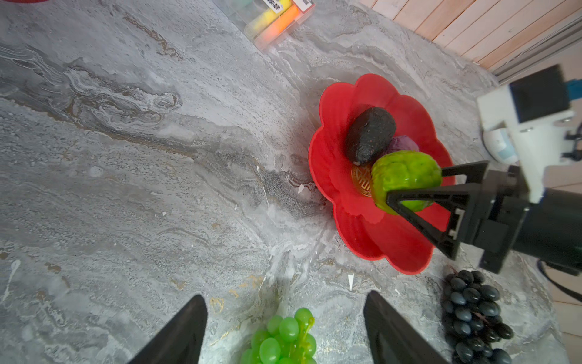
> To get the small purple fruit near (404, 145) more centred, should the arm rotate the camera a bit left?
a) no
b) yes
a
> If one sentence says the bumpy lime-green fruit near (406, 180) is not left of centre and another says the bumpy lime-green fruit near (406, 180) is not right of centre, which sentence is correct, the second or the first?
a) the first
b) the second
a
